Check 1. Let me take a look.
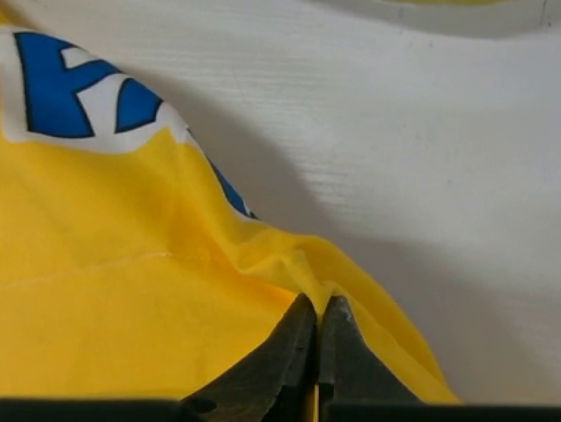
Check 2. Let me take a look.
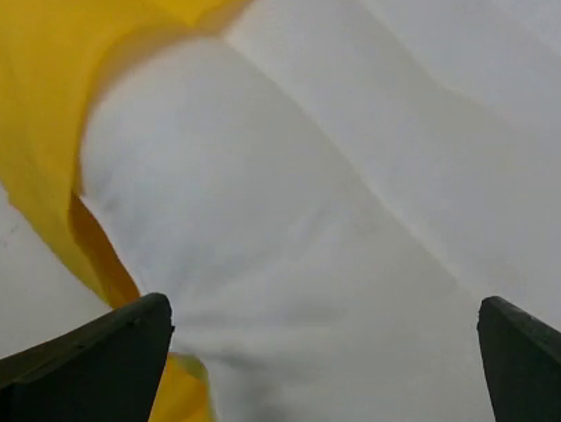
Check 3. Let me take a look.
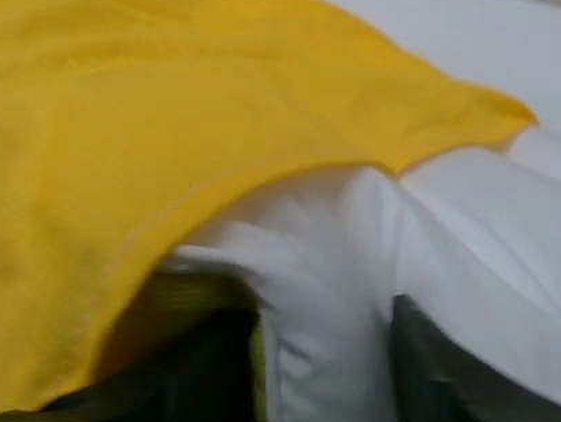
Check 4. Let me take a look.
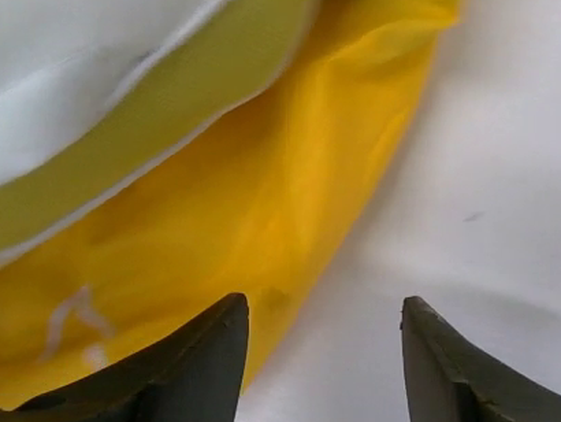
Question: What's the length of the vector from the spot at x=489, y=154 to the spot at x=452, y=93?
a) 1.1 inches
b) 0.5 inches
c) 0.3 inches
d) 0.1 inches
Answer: a) 1.1 inches

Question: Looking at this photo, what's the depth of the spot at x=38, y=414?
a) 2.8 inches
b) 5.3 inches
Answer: a) 2.8 inches

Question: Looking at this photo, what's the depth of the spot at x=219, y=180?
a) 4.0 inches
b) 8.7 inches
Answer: b) 8.7 inches

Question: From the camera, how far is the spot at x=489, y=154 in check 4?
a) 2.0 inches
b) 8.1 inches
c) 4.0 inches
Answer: b) 8.1 inches

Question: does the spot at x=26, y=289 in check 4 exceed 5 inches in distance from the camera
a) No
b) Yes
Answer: b) Yes

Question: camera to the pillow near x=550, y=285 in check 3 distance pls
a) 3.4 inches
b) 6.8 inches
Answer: b) 6.8 inches

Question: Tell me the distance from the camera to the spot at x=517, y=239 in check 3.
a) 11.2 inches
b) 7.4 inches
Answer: b) 7.4 inches

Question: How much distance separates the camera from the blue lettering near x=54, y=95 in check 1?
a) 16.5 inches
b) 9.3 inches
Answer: b) 9.3 inches

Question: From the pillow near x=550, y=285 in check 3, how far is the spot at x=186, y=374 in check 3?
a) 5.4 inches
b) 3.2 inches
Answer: a) 5.4 inches

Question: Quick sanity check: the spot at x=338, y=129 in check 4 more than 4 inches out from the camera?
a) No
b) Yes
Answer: b) Yes

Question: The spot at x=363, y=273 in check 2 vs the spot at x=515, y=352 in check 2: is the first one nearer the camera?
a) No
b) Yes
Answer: a) No

